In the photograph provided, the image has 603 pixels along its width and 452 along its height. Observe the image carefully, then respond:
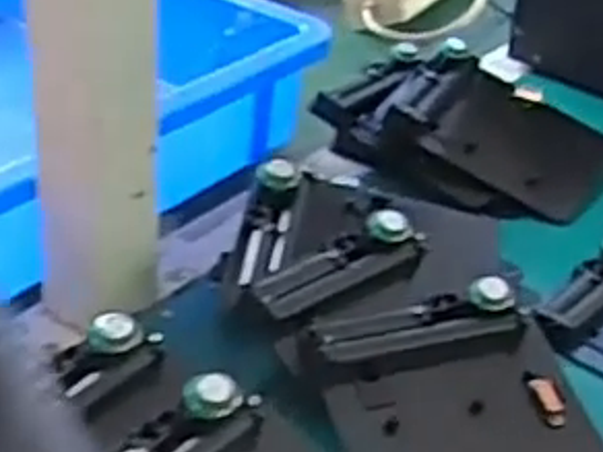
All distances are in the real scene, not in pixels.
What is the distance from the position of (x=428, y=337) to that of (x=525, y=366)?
47 mm

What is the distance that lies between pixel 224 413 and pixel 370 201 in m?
0.209

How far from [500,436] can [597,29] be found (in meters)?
0.424

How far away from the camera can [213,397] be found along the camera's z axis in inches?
17.70

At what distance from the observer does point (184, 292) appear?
61.4 centimetres

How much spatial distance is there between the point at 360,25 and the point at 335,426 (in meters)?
0.508

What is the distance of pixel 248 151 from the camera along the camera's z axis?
0.699m

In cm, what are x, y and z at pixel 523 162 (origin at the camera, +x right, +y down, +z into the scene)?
(14.2, -4.1, 74.5)

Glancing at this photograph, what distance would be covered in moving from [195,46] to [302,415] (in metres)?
0.334

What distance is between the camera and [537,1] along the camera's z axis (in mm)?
853

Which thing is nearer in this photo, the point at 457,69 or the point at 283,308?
the point at 283,308

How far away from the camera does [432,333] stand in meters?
0.527

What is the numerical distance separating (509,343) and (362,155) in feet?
0.783

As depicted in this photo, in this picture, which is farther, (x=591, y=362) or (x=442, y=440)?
(x=591, y=362)

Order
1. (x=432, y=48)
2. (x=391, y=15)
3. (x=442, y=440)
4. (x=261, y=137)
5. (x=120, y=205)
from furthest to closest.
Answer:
1. (x=391, y=15)
2. (x=432, y=48)
3. (x=261, y=137)
4. (x=120, y=205)
5. (x=442, y=440)

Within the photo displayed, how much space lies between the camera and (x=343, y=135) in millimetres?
751

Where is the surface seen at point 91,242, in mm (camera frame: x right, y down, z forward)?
(-98, 8, 560)

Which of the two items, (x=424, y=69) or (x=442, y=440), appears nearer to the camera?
(x=442, y=440)

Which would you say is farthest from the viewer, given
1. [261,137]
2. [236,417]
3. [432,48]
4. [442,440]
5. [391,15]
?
[391,15]

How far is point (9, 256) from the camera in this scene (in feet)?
1.964

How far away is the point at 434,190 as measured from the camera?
709 mm

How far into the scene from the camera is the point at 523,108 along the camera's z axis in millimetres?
786

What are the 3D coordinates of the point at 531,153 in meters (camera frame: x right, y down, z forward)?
(0.149, -0.047, 0.753)
